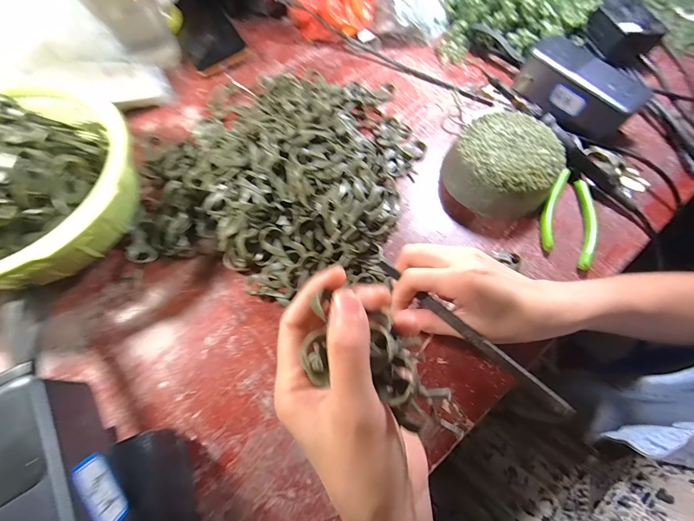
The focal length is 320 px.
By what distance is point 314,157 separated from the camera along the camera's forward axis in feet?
0.969

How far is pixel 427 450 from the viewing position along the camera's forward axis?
24.4 cm

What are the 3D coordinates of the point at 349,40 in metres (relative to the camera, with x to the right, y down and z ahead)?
(0.004, -0.290, 0.422)

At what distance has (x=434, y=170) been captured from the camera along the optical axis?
35.2 centimetres

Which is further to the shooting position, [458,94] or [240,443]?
[458,94]

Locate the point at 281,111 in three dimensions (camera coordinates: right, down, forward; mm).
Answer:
(-71, -161, 346)

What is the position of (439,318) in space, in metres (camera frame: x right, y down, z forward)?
(0.069, 0.044, 0.240)

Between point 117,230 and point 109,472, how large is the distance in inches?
7.33

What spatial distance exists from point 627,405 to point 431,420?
18.5 centimetres

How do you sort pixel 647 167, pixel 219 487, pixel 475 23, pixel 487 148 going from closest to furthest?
pixel 219 487 → pixel 487 148 → pixel 647 167 → pixel 475 23

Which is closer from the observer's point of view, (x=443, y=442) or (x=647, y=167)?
(x=443, y=442)

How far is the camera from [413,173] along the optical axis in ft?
1.135

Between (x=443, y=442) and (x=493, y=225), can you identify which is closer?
(x=443, y=442)

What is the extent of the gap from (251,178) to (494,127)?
0.804ft

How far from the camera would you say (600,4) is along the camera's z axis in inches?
15.01

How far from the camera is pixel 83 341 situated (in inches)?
10.66

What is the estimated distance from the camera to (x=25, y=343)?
0.265 m

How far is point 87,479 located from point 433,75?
49.9cm

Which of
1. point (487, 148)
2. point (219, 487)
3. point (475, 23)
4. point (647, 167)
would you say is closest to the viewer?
point (219, 487)

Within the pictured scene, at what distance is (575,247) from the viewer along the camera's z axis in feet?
1.034

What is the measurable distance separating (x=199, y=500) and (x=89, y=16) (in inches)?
17.85

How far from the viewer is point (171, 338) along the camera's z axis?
0.897 ft

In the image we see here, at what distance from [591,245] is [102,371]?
17.87 inches
